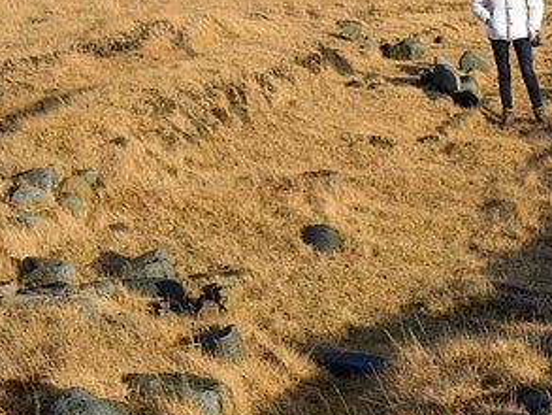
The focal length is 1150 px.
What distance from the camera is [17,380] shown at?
7041mm

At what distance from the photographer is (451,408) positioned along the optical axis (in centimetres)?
629

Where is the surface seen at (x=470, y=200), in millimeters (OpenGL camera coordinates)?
(2097, 71, -12346)

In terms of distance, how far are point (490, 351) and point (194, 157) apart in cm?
700

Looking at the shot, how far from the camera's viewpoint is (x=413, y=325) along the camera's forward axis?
29.1ft

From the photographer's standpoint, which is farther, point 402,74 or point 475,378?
point 402,74

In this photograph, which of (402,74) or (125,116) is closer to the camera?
(125,116)

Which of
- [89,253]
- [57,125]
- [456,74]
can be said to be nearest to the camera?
[89,253]

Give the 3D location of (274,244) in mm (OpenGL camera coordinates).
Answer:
(-16, -347, -10811)

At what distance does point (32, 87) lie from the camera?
16.3 metres

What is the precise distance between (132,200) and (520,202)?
4023 millimetres

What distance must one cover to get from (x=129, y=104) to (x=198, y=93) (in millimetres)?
1207

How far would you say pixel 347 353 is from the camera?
803 centimetres

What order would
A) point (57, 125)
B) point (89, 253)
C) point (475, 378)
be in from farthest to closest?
1. point (57, 125)
2. point (89, 253)
3. point (475, 378)

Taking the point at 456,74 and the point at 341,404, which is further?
the point at 456,74

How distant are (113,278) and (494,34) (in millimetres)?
7092

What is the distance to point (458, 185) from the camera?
1291 cm

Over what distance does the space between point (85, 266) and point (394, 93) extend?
793 centimetres

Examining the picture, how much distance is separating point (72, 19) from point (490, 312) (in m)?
14.5

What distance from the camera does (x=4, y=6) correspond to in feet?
78.0

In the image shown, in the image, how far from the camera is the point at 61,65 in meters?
17.2

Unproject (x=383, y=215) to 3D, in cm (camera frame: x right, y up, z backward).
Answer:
(110, -9, -1170)

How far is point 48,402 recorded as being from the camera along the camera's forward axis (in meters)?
6.77
